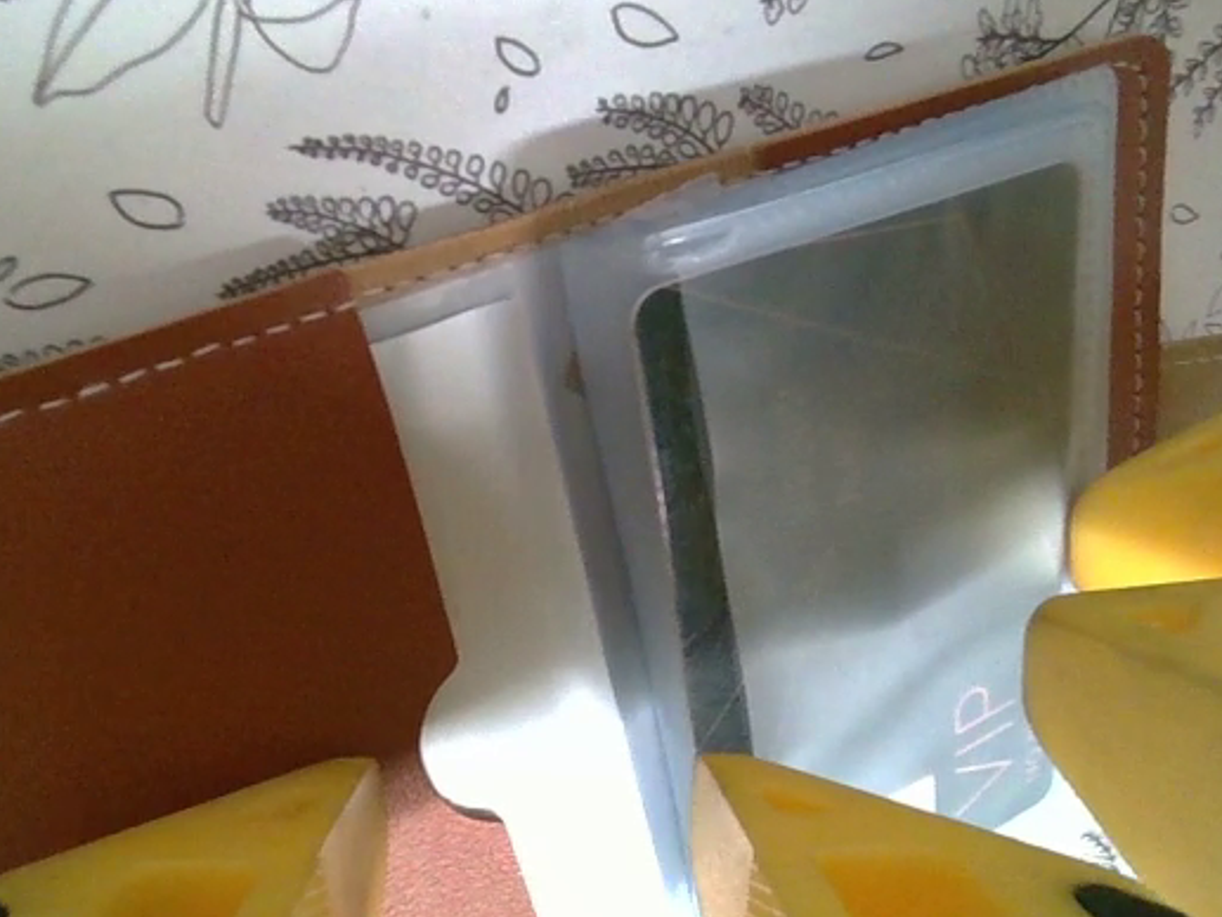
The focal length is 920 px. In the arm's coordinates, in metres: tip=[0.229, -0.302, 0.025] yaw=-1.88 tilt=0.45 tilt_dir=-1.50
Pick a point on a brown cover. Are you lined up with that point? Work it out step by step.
Brown cover: pixel (95, 589)
Going straight down, the gripper lands at: (509, 757)
Error right in the picture ≈ -0.038 m
Error up in the picture ≈ 0.028 m
Picture right, in the arm's axes = (cos(yaw), sin(yaw)) = (cos(-1.88), sin(-1.88)) = (-0.304, -0.953)
Picture up, in the arm's axes = (-sin(yaw), cos(yaw)) = (0.953, -0.304)
Move = error right × picture right + error up × picture up = -0.038 × (-0.304, -0.953) + 0.028 × (0.953, -0.304) = (0.038, 0.028) m
Goal = tip + move = (0.229, -0.302) + (0.038, 0.028) = (0.267, -0.274) m
Length of the move = √(0.038² + 0.028²) = 0.047 m
Lined up (within 0.02 m)? 0.047 ≥ 0.02, so no
